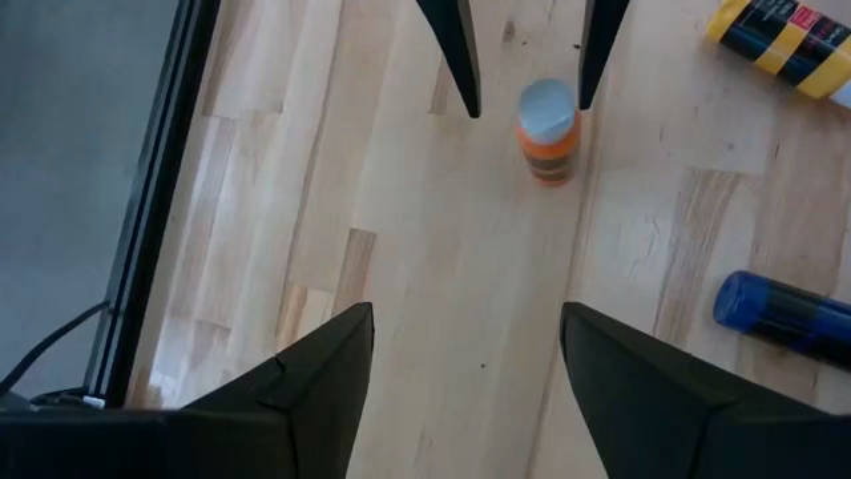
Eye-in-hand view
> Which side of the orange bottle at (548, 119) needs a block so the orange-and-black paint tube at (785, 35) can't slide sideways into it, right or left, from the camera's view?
right
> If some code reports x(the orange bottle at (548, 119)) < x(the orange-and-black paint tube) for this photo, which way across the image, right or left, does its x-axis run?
right
